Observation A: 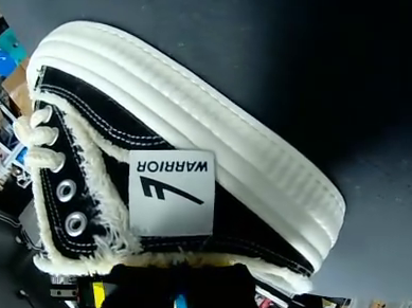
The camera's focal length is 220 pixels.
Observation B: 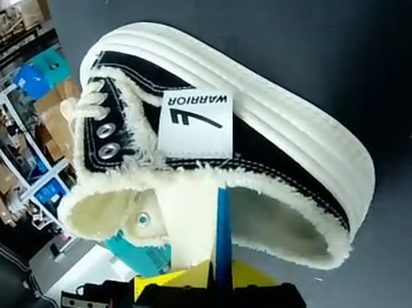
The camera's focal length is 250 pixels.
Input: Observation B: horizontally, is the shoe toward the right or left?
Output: Right.
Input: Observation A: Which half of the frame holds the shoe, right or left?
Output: Left.
